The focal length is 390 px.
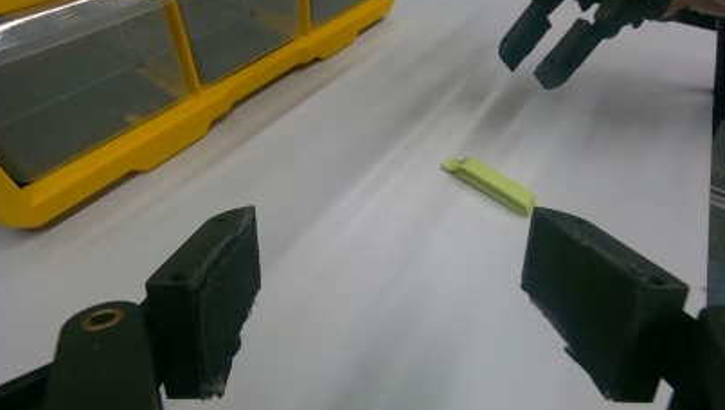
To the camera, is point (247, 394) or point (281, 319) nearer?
point (247, 394)

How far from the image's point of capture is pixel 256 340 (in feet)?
0.628

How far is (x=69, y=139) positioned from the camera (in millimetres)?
221

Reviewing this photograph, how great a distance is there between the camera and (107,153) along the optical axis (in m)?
0.238

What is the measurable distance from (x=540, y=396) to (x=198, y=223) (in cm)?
20.6

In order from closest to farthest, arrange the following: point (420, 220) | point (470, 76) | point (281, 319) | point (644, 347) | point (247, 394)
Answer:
point (644, 347), point (247, 394), point (281, 319), point (420, 220), point (470, 76)

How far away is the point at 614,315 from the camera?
73mm

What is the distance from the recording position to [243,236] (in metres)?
0.087

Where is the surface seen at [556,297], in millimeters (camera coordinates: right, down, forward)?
(44, 21, 89)

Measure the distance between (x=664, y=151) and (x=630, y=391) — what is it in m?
0.310

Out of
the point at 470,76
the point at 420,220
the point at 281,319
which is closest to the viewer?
the point at 281,319

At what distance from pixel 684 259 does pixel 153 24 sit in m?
0.351

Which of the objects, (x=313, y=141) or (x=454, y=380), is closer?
(x=454, y=380)

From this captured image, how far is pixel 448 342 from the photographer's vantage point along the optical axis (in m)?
0.196

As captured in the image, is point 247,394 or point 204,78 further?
point 204,78

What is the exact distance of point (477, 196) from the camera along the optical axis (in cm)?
26.3

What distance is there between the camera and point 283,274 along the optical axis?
21.6 centimetres

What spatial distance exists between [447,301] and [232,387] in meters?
0.115

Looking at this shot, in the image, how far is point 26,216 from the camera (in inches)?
8.32

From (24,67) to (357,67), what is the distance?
246mm

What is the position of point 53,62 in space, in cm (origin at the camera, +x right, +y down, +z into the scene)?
(-15.7, -7.3, 19.5)

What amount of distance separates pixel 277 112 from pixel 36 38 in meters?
0.157

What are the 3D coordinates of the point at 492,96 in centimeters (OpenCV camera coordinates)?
(11.4, -9.6, 34.5)
